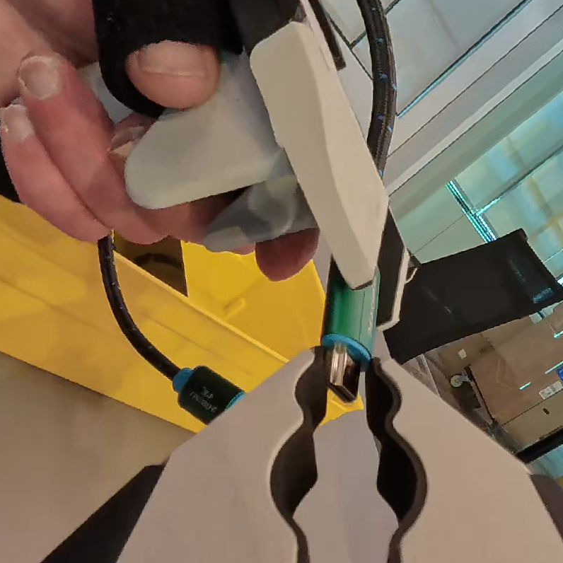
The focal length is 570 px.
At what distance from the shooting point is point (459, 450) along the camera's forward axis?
0.301ft

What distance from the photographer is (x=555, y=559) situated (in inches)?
2.66

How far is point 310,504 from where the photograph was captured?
1.526ft

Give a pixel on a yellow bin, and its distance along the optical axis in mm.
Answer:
(0,245), 291 mm

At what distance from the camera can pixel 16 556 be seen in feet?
0.847

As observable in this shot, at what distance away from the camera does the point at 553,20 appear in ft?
16.782

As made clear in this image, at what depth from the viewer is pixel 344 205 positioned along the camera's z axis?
131 millimetres
